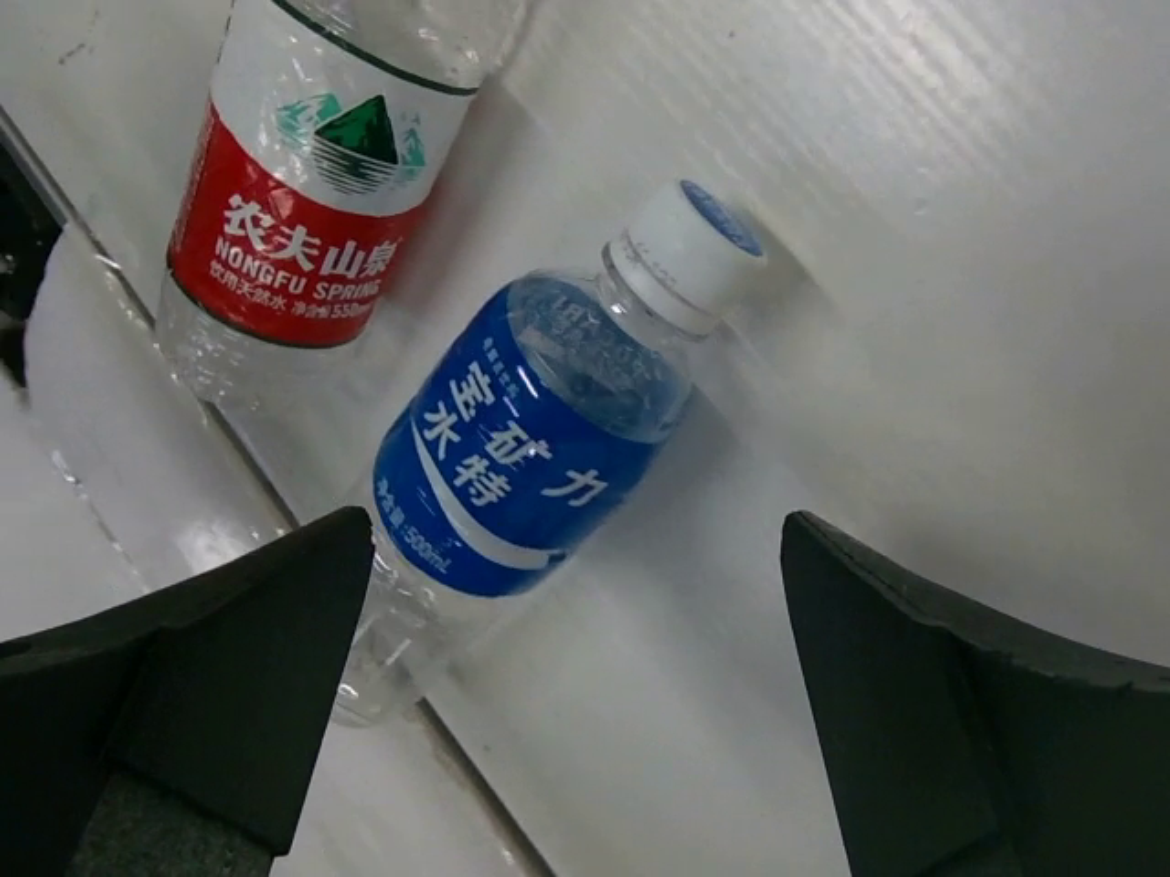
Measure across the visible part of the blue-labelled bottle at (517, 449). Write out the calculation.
True span ~ 5.6 cm
Opposite edges: (429, 378), (602, 519)
Span in pixels = sqrt((602 - 429)**2 + (519 - 378)**2) = 223 px
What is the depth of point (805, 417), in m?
0.19
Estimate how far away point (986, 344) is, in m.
0.17
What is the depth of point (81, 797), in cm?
6.8
